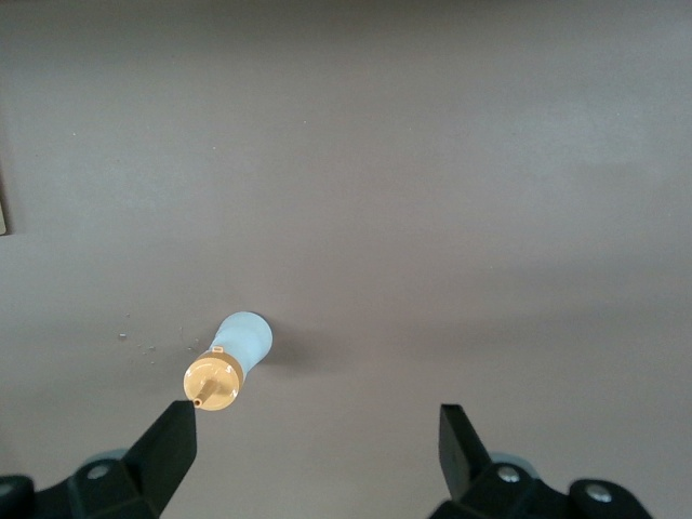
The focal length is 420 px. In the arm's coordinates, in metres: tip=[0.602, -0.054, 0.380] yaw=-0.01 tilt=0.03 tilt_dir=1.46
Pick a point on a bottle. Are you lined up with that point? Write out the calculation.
Bottle: pixel (212, 381)
Going straight down, the gripper lands at: (336, 280)
Gap right in the picture ≈ -0.114 m
Gap up in the picture ≈ -0.070 m
Picture right, in the arm's axes = (cos(yaw), sin(yaw)) = (cos(-0.01), sin(-0.01)) = (1.000, -0.010)
Picture up, in the arm's axes = (-sin(yaw), cos(yaw)) = (0.010, 1.000)
Move = gap right * picture right + gap up * picture up = -0.114 * (1.000, -0.010) + (-0.070) * (0.010, 1.000) = (-0.115, -0.069) m
Goal = tip + move = (0.602, -0.054) + (-0.115, -0.069) = (0.487, -0.123) m
Length of the move = sqrt((-0.115)^2 + (-0.069)^2) = 0.134 m
Lined up (within 0.02 m)? 0.134 >= 0.02, so no
